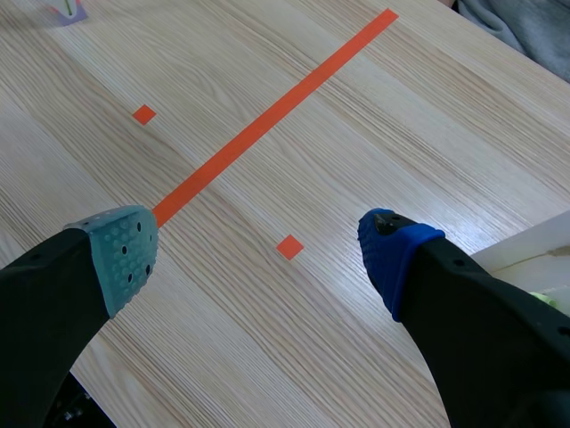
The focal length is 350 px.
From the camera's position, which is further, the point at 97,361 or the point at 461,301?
the point at 97,361

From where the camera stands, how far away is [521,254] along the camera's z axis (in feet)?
0.884

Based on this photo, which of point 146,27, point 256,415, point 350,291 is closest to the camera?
point 256,415

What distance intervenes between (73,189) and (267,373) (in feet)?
0.867

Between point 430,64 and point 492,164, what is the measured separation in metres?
0.148

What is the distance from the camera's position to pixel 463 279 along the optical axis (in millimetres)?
80

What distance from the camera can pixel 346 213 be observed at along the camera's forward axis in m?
0.360

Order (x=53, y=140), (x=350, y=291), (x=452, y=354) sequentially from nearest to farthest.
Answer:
(x=452, y=354)
(x=350, y=291)
(x=53, y=140)

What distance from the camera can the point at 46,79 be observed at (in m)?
0.396

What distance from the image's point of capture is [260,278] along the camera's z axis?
1.092 ft

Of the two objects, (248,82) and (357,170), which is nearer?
(357,170)

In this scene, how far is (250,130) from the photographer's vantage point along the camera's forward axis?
387 millimetres

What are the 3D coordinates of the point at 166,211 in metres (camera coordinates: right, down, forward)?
(-0.125, 0.000, 0.350)

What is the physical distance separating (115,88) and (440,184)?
15.02 inches

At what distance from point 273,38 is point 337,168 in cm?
19.4

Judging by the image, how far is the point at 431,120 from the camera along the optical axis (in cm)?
40.4

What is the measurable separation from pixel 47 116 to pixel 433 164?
1.411ft

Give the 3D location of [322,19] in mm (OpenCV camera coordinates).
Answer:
(43, -252, 451)

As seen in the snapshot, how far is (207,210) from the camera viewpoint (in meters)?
0.353

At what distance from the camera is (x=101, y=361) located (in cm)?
30.0

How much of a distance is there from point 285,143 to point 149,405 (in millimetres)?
281

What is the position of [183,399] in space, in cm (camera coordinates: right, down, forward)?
(-9.0, 16.0, 29.4)

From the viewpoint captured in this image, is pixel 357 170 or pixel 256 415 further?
pixel 357 170
